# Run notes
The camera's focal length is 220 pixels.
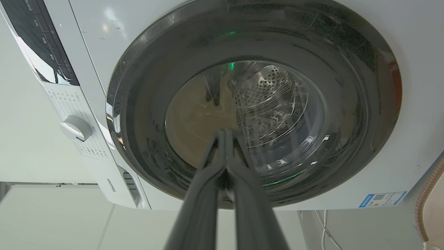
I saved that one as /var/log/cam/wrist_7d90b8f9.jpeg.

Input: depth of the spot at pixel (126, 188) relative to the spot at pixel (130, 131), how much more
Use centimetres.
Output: It's 17.1 centimetres farther away.
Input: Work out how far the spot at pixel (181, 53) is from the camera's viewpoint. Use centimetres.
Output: 28.0 centimetres or so.
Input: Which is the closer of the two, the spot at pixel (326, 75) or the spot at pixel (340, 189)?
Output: The spot at pixel (326, 75) is closer to the camera.
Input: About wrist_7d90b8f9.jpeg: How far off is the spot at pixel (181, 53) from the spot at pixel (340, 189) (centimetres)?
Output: That's roughly 50.9 centimetres.
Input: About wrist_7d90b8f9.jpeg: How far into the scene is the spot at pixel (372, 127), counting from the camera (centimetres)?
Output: Around 36.7 centimetres.
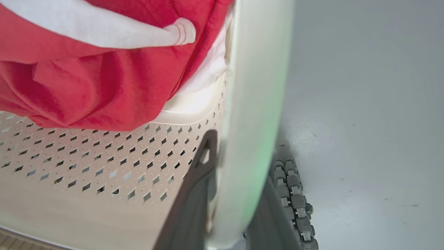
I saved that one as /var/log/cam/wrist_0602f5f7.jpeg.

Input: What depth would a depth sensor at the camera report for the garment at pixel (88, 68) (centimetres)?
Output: 15.6 centimetres from the camera.
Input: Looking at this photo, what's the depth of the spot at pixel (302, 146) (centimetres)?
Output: Somewhere near 46.9 centimetres.
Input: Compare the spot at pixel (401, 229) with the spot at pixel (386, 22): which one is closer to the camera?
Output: The spot at pixel (386, 22) is nearer.
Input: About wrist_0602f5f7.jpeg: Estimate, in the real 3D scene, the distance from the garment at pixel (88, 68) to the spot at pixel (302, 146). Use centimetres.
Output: About 42.3 centimetres, straight-line.
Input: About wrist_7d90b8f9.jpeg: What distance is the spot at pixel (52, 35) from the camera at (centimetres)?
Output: Somewhere near 33.7 centimetres.
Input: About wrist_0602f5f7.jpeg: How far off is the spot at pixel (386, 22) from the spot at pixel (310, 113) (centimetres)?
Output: I get 19.9 centimetres.
